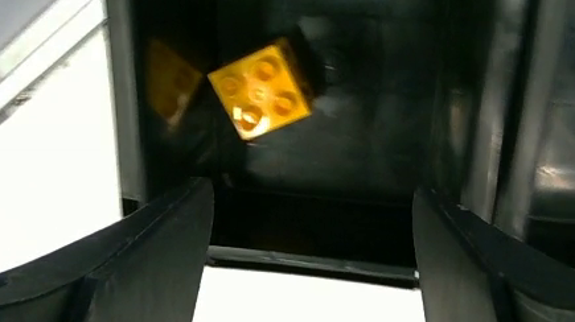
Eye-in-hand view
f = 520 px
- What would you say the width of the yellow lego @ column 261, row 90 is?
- It's about 1.3 inches across.
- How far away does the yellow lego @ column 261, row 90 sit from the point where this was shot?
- Its depth is about 8.1 inches.
